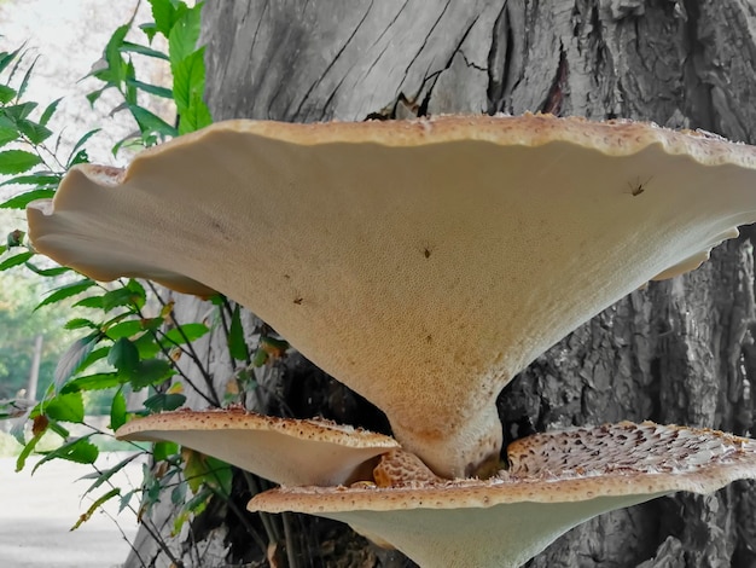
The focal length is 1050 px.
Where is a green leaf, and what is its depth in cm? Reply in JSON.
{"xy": [73, 452], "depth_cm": 71.5}
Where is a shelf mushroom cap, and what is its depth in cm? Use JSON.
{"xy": [268, 444], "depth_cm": 54.5}
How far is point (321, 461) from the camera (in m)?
0.56
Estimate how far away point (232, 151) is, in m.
0.45
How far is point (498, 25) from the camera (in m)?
0.70
